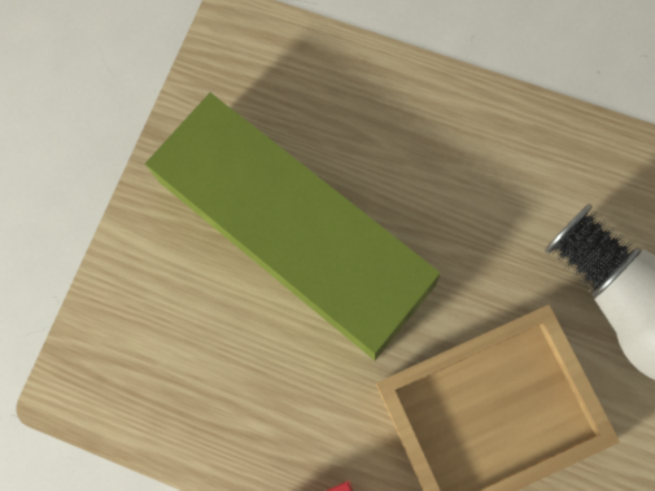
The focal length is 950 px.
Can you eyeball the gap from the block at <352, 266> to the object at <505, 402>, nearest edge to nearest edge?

~1 centimeter

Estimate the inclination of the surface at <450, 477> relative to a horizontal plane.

~0°

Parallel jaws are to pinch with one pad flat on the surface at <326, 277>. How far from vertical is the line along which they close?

~0°

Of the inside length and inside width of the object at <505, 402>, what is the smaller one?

~5 centimeters

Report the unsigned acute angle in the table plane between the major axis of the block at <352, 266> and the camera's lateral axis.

~40°

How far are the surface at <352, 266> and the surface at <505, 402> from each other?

~8 centimeters

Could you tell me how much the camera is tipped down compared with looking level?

~77°

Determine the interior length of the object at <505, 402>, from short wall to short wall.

~6 centimeters

